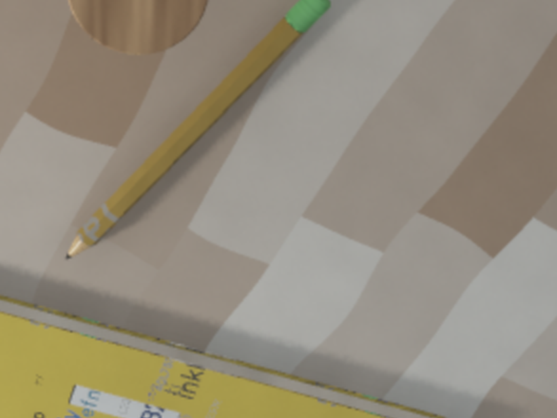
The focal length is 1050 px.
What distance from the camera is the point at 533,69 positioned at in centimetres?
35.3

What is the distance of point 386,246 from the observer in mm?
385

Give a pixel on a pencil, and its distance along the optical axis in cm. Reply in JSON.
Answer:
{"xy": [202, 118], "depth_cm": 34.6}

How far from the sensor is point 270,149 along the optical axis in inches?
14.28

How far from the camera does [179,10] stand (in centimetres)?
25.4

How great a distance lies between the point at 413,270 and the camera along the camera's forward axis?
391mm

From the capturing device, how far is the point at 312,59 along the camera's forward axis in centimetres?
34.7
